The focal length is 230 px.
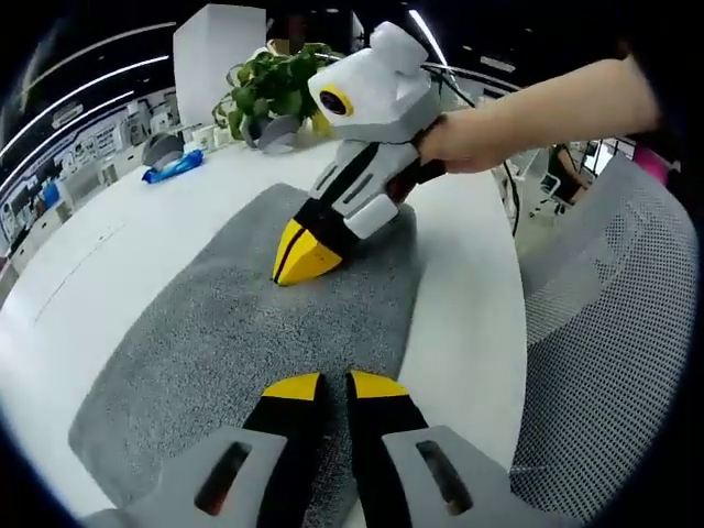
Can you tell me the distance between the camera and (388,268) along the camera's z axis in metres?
0.183

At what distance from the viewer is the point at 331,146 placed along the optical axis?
0.489m

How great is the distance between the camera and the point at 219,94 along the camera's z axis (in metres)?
2.021

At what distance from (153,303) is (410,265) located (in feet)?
0.736

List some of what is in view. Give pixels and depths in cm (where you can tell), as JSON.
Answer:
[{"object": "grey towel", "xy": [264, 319], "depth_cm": 14.0}, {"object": "white counter", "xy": [66, 274]}, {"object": "mesh chair", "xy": [605, 330]}, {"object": "green plant", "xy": [264, 76], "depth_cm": 39.4}]

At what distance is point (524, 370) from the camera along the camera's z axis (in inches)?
4.80

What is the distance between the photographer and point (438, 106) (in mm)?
118

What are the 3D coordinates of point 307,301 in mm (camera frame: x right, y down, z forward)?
(-24, 22, 150)

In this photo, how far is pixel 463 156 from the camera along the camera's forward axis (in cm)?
14.1

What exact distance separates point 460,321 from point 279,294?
0.441ft

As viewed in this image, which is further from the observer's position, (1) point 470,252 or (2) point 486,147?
(1) point 470,252

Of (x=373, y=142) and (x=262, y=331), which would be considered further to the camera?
(x=373, y=142)

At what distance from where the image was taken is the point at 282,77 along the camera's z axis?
40.1cm

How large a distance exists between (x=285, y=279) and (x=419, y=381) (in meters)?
0.116

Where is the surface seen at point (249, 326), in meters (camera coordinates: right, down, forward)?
(-0.060, 0.037, 0.136)

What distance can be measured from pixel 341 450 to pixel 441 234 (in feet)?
0.730

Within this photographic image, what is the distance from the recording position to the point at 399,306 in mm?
157

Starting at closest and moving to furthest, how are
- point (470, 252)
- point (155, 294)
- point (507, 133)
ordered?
point (507, 133) < point (155, 294) < point (470, 252)
